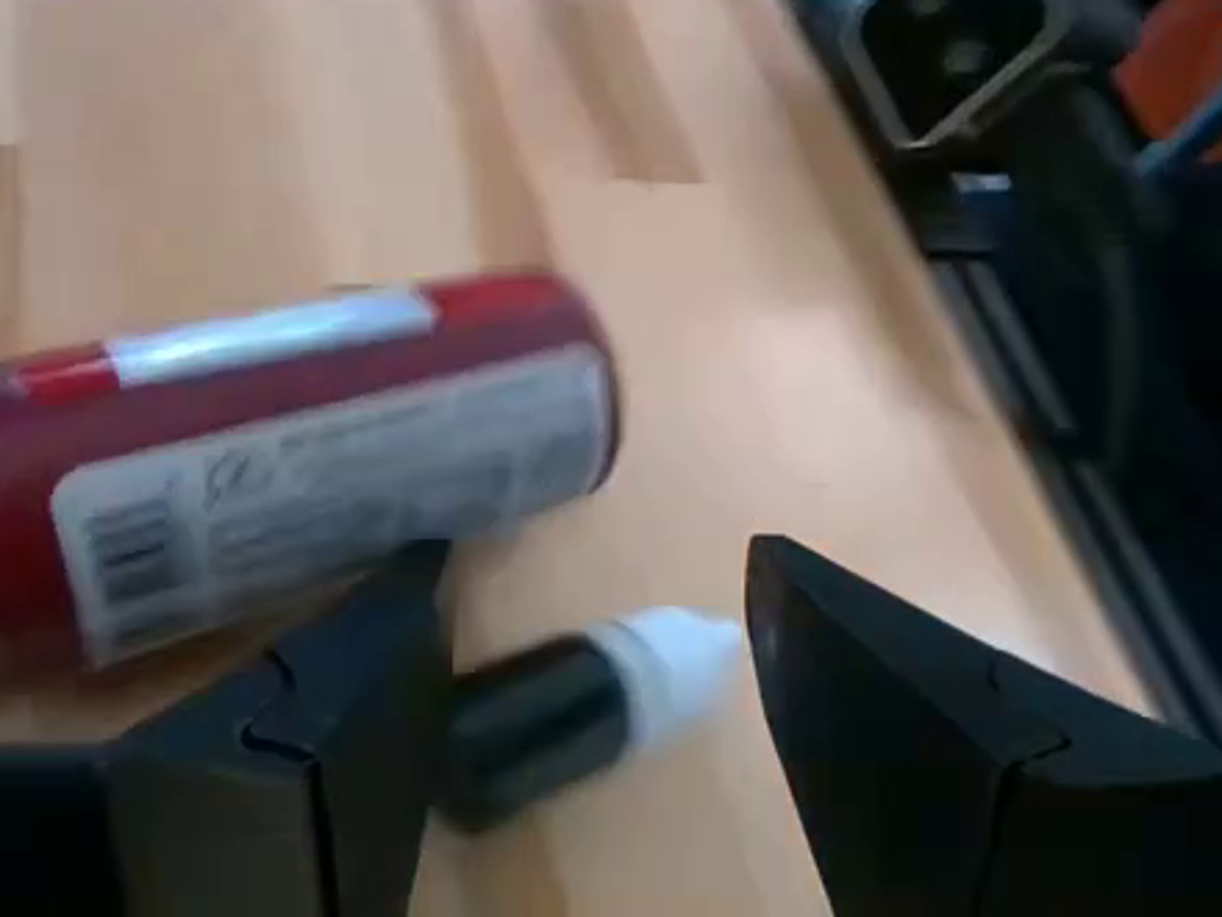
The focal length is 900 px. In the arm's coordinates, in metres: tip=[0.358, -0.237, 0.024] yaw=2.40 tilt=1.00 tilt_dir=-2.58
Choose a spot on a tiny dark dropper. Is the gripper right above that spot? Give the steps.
Tiny dark dropper: at (576, 701)
Where the gripper would land: (567, 617)
Error right in the image ≈ 0.000 m
Error up in the image ≈ -0.011 m
Image right, in the arm's axes = (cos(yaw), sin(yaw)) = (cos(2.40), sin(2.40)) = (-0.737, 0.675)
Image up, in the arm's axes = (-sin(yaw), cos(yaw)) = (-0.675, -0.737)
Move = error right × image right + error up × image up = 0.000 × (-0.737, 0.675) + (-0.011) × (-0.675, -0.737) = (0.007, 0.008) m
Target = tip + move = (0.358, -0.237) + (0.007, 0.008) = (0.365, -0.229) m
Distance to move = √(0.007² + 0.008²) = 0.011 m
Lined up (within 0.02 m)? 0.011 < 0.02, so yes
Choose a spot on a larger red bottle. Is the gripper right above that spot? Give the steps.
Larger red bottle: at (212, 473)
Where the gripper would land: (567, 617)
Error right in the image ≈ -0.048 m
Error up in the image ≈ 0.002 m
Image right, in the arm's axes = (cos(yaw), sin(yaw)) = (cos(2.40), sin(2.40)) = (-0.737, 0.675)
Image up, in the arm's axes = (-sin(yaw), cos(yaw)) = (-0.675, -0.737)
Move = error right × image right + error up × image up = -0.048 × (-0.737, 0.675) + 0.002 × (-0.675, -0.737) = (0.034, -0.034) m
Target = tip + move = (0.358, -0.237) + (0.034, -0.034) = (0.392, -0.271) m
Distance to move = √(0.034² + (-0.034)²) = 0.048 m
Lined up (within 0.02 m)? 0.048 ≥ 0.02, so no
